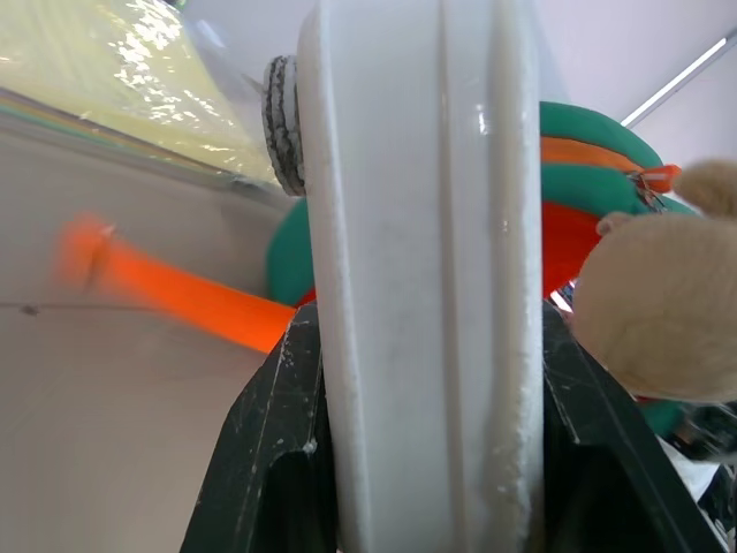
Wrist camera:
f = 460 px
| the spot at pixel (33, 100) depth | 0.284 metres |
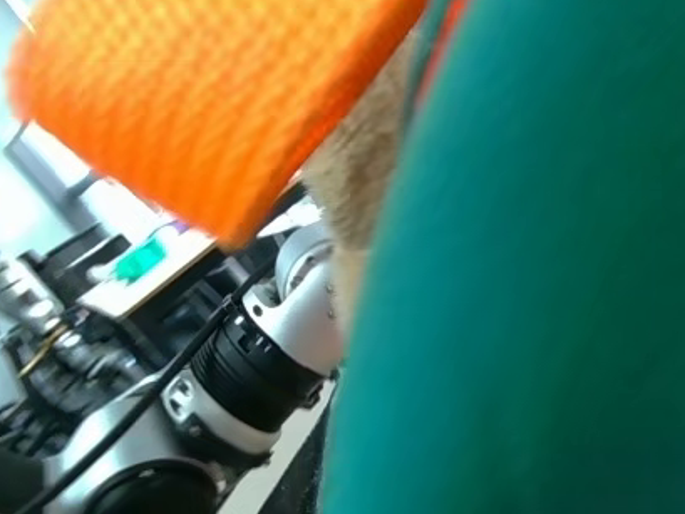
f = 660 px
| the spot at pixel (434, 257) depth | 0.052 metres |
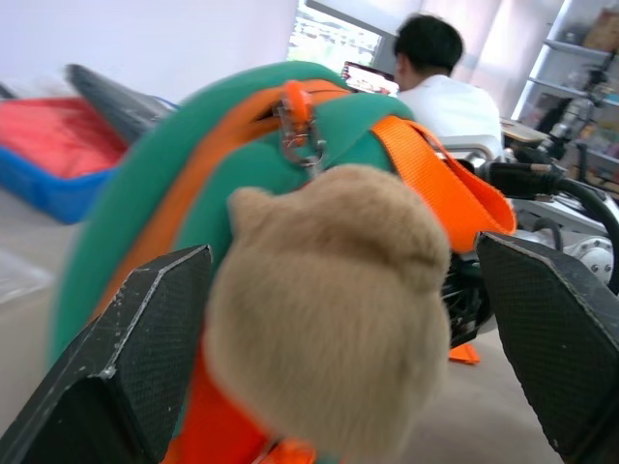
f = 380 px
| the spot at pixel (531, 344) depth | 0.076 metres |
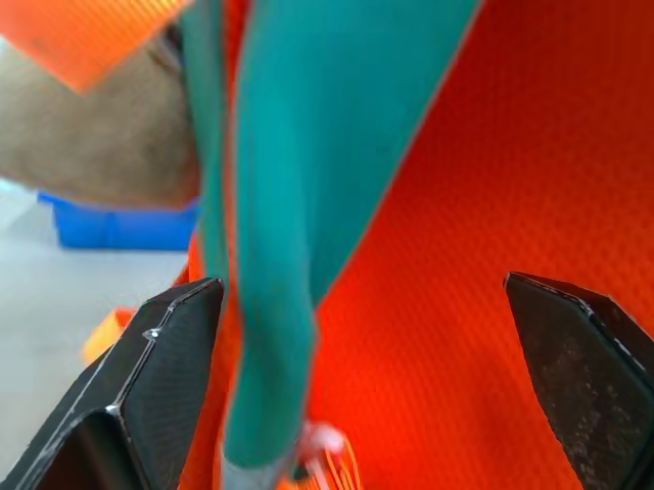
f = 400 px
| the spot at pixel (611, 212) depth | 0.100 metres |
